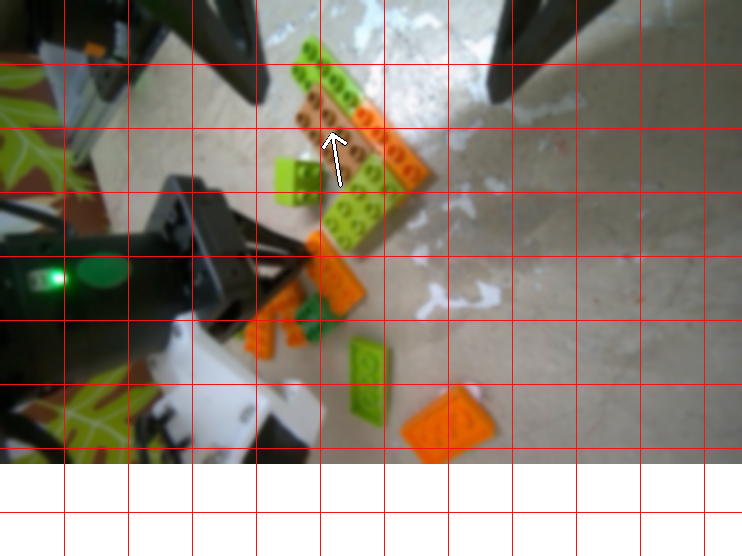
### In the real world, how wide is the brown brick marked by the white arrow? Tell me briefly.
Around 3.3 centimetres across.

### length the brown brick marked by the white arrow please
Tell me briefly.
Approximately 6.3 centimetres.

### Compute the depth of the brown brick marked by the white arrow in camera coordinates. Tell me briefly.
Approximately 17.3 centimetres.

